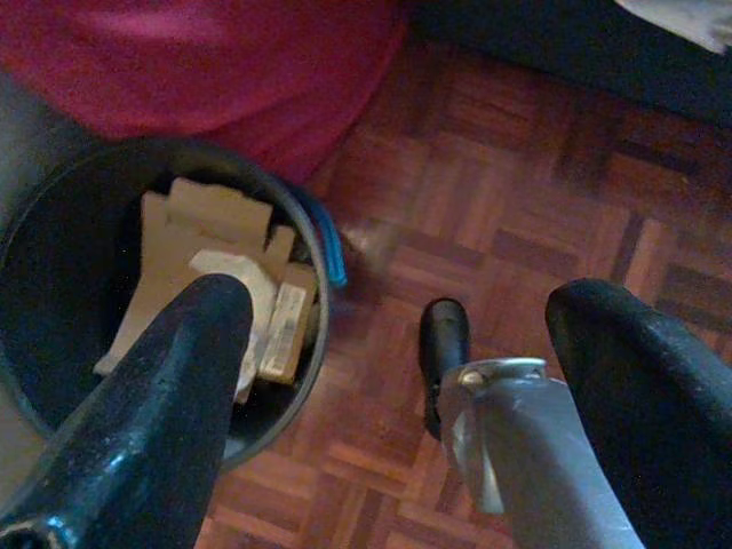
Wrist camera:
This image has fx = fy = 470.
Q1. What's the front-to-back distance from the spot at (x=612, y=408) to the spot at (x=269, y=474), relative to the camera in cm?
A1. Approximately 59.7 cm.

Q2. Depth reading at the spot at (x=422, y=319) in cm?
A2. Approximately 66.2 cm.

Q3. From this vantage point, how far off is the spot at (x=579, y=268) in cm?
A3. Approximately 65.9 cm.

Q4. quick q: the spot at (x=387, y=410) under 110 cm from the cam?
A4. Yes.

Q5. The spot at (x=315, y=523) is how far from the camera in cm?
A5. Approximately 67.0 cm.

